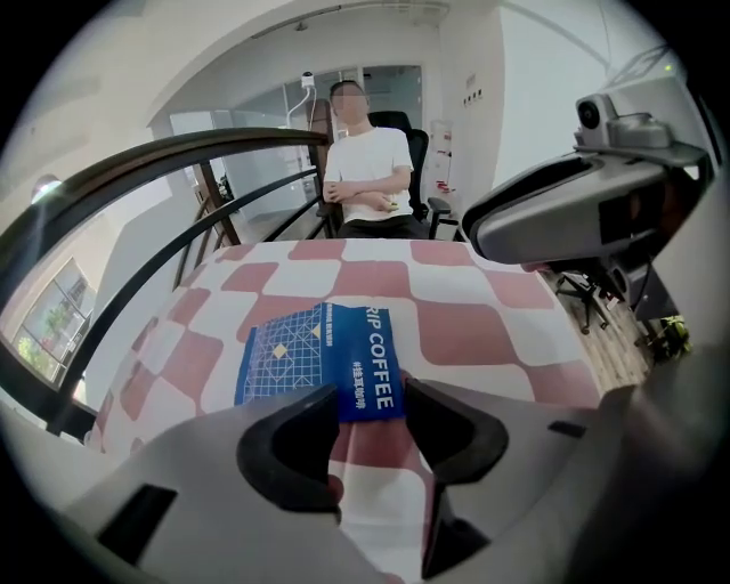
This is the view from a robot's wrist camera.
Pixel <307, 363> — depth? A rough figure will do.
11 cm
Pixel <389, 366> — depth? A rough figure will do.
11 cm
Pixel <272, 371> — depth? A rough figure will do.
11 cm
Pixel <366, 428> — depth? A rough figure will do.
9 cm
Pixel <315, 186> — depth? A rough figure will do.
102 cm
